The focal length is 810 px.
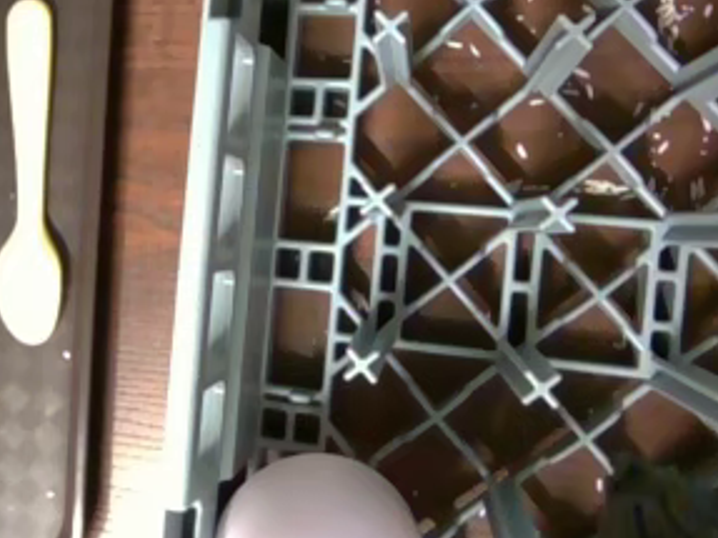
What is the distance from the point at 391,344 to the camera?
0.334m

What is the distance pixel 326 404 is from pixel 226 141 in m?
0.127

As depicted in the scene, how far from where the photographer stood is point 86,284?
35.2cm

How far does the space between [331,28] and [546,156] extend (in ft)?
0.328

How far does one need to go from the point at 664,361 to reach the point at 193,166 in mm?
187

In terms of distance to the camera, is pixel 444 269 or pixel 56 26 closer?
pixel 444 269

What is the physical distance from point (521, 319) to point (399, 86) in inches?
4.11

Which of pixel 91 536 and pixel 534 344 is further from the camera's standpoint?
pixel 91 536

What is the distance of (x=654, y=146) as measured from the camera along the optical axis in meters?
0.336

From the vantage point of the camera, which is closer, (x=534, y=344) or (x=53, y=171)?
(x=534, y=344)

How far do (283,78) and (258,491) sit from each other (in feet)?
0.525

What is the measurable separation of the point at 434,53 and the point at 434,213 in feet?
0.218

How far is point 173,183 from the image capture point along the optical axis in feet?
1.165

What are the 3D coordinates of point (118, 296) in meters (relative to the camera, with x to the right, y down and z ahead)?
(-0.109, 0.013, 0.359)

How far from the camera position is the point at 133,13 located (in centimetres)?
35.4

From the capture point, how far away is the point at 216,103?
0.827 ft

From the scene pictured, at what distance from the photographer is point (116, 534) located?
361 mm

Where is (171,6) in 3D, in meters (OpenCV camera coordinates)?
(-0.084, -0.118, 0.352)

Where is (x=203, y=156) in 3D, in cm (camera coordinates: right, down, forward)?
(-4.9, -3.6, 25.2)

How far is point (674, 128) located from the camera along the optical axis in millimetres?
336

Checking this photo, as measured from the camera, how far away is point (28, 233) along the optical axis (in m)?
0.353
